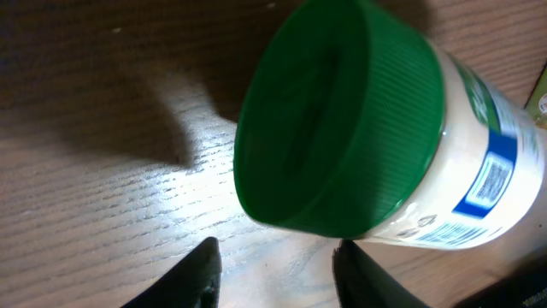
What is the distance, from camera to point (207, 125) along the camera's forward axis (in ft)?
0.35

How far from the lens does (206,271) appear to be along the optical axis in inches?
3.42

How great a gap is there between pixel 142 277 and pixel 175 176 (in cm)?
5.7

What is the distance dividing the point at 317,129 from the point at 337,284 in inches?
2.34

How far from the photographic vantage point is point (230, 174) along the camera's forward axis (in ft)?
0.40

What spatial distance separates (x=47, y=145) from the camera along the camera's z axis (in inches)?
3.63

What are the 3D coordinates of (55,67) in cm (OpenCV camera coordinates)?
(-6.7, -2.6, 8.3)

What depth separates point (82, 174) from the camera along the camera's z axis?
100 millimetres

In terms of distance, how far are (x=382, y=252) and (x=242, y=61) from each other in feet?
0.53

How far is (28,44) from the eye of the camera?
0.259 ft

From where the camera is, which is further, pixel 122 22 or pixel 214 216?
pixel 214 216

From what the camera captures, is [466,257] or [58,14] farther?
[466,257]

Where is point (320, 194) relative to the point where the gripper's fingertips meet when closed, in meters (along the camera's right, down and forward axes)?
(0.012, -0.024, -0.030)

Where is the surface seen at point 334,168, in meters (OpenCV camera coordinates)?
(0.013, 0.003, 0.063)

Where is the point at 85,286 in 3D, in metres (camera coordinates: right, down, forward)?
(-0.085, 0.059, 0.123)

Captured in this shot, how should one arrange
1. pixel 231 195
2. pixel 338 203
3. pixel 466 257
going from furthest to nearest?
pixel 466 257
pixel 231 195
pixel 338 203

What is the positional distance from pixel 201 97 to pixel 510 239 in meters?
0.31

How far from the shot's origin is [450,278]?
0.832 feet

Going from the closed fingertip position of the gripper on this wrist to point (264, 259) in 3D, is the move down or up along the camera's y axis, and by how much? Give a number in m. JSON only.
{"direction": "down", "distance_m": 0.025}

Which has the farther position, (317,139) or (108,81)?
(108,81)

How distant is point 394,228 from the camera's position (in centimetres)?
7.6

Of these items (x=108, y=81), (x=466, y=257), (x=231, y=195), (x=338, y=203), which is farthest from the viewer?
(x=466, y=257)

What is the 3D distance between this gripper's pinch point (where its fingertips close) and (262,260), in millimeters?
65

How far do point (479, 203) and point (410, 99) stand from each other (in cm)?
4.1

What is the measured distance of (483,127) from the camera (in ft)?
0.25

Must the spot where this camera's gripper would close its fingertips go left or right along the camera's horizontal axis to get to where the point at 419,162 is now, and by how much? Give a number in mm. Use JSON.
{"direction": "right", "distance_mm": 36}

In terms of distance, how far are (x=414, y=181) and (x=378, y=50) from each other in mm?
33
